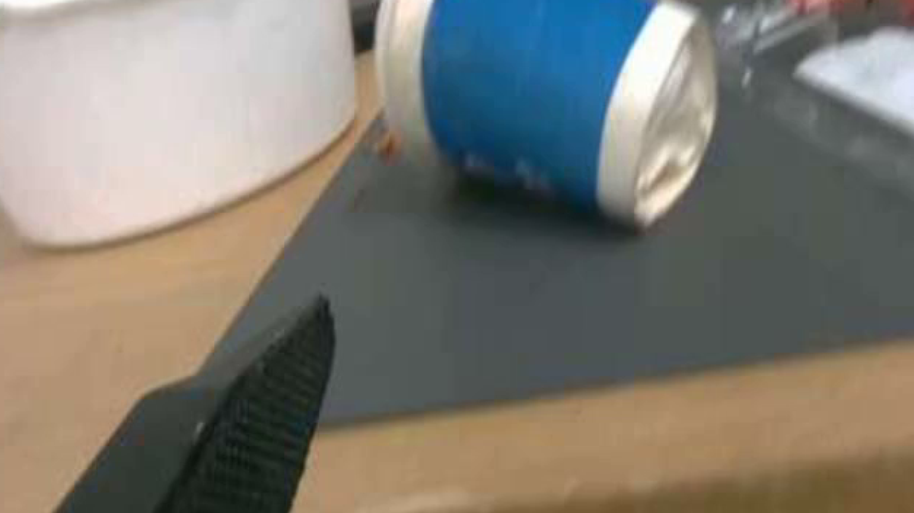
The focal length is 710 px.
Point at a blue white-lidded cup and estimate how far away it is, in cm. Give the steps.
Position in the image: (541, 82)
Edge pixels: (381, 8), (716, 112)
Size in pixels = √((716 - 381)² + (112 - 8)²) = 351 px
Real size ≈ 13.3 cm
Depth = focal length · real size / size in pixels = 710 · 13.3 / 351 = 26.9 cm
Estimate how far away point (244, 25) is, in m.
0.33
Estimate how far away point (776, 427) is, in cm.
16.7
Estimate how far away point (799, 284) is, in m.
0.21
